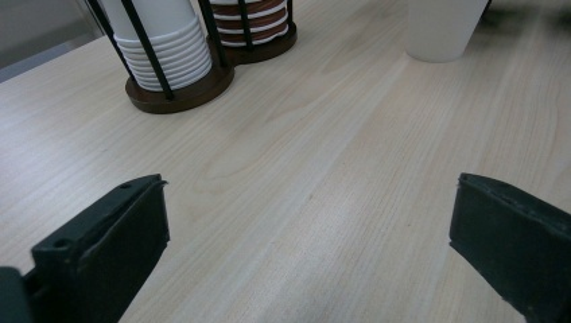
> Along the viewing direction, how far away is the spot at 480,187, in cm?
7.6 centimeters.
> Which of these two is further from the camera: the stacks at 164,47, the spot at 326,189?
The stacks at 164,47.
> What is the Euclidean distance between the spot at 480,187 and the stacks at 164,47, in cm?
24.3 centimeters.
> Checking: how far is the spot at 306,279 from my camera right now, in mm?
148 millimeters.
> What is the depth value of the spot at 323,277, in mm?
148 millimeters.
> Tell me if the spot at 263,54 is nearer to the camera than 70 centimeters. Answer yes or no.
Yes.
